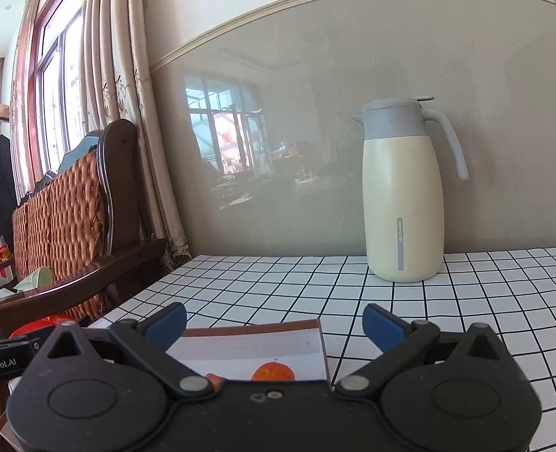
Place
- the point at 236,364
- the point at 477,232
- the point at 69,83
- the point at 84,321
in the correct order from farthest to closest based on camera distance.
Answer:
the point at 69,83 > the point at 84,321 > the point at 477,232 > the point at 236,364

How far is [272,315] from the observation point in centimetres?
36.9

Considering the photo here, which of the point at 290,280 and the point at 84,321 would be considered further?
the point at 84,321

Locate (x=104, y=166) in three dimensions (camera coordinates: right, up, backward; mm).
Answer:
(-422, 149, -559)

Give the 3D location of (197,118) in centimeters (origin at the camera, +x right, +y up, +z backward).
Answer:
(-19.8, 26.6, -62.0)

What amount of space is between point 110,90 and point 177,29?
261 millimetres

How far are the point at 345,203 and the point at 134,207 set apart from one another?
515 mm

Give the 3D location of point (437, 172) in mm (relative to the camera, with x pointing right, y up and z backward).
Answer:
(234, 82, -349)

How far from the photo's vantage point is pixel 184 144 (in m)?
0.656

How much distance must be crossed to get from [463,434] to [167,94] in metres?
0.798

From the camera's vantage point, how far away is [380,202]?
371 millimetres

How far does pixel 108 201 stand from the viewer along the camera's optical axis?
57.6 centimetres

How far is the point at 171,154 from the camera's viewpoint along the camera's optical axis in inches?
26.85

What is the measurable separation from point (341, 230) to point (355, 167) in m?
0.129

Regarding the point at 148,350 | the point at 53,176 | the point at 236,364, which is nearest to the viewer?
the point at 148,350

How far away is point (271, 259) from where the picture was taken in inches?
22.53

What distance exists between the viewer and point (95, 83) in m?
0.624

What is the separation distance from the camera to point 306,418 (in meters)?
0.045

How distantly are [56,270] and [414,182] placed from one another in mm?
1054

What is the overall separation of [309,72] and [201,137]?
300mm

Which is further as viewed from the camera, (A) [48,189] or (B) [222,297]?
(A) [48,189]

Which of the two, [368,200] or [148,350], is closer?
[148,350]

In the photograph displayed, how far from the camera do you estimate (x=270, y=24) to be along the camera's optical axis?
18.86 inches
